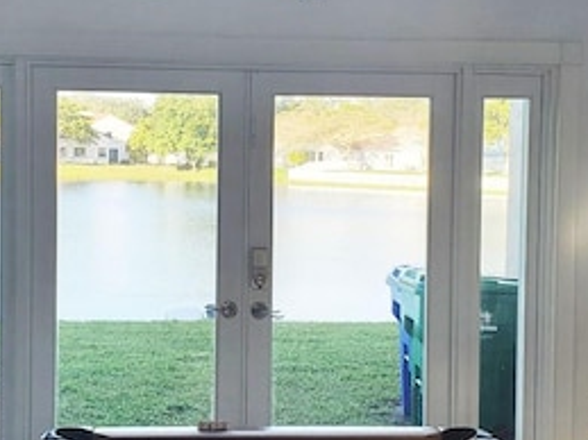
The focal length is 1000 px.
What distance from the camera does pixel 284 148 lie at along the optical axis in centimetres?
404

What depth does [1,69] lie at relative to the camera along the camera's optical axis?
384 cm

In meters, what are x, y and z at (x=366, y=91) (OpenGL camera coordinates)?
(0.29, 0.52, -4.03)

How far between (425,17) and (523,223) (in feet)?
3.07

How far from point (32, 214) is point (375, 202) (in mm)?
1376

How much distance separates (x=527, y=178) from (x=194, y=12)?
59.7 inches

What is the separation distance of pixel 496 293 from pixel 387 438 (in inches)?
60.3

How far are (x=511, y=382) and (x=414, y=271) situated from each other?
25.4 inches

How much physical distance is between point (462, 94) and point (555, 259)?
0.78 metres

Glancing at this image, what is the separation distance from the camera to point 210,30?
3912 mm

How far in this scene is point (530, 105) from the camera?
4.15m

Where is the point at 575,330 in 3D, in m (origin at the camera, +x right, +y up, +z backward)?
(1.15, -0.45, -4.19)

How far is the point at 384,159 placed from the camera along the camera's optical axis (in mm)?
4085

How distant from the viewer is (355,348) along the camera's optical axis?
416cm

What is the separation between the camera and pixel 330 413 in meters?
4.17

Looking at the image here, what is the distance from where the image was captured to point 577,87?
4.12 metres

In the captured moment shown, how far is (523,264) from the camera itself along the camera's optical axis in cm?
418

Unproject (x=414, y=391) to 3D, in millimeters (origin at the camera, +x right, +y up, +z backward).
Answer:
(495, -709, -4191)
